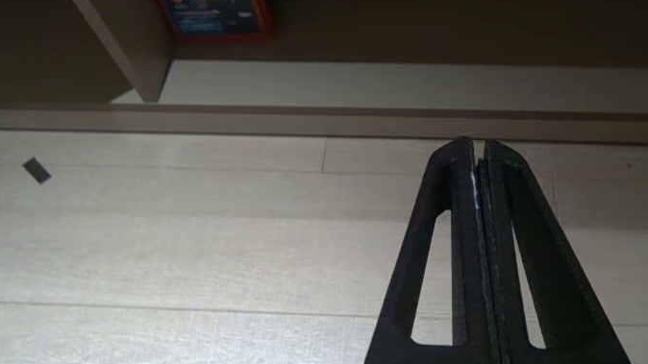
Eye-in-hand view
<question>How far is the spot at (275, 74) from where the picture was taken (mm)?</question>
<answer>The spot at (275, 74) sits 852 millimeters from the camera.</answer>
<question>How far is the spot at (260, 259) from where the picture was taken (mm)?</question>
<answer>The spot at (260, 259) sits 812 millimeters from the camera.</answer>
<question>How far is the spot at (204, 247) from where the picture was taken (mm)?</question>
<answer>The spot at (204, 247) sits 834 millimeters from the camera.</answer>
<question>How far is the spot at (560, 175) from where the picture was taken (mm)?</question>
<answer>The spot at (560, 175) sits 797 millimeters from the camera.</answer>
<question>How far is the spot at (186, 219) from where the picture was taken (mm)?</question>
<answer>The spot at (186, 219) sits 857 millimeters from the camera.</answer>
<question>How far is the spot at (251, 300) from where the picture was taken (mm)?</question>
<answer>The spot at (251, 300) sits 789 millimeters from the camera.</answer>
